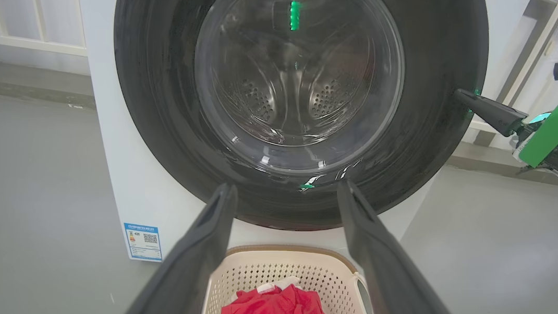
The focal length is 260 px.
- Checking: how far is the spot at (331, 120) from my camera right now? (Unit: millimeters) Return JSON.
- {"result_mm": 438}
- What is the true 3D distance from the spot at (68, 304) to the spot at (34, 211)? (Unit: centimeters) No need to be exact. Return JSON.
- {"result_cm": 34}
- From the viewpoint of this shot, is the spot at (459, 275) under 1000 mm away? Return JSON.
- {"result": true}
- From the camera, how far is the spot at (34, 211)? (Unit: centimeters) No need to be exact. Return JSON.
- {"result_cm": 70}
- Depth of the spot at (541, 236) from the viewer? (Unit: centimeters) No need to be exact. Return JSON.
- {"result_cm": 91}
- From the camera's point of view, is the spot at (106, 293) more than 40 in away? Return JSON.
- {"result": false}
